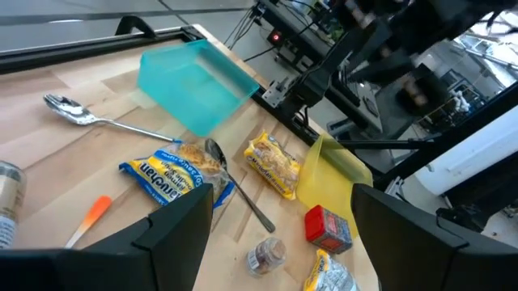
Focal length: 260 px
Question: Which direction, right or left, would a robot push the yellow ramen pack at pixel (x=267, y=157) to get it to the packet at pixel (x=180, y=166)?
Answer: Left

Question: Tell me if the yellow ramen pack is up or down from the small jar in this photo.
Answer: Up

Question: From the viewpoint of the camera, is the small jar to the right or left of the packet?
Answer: Right

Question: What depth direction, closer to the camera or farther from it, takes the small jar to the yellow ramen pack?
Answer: Farther

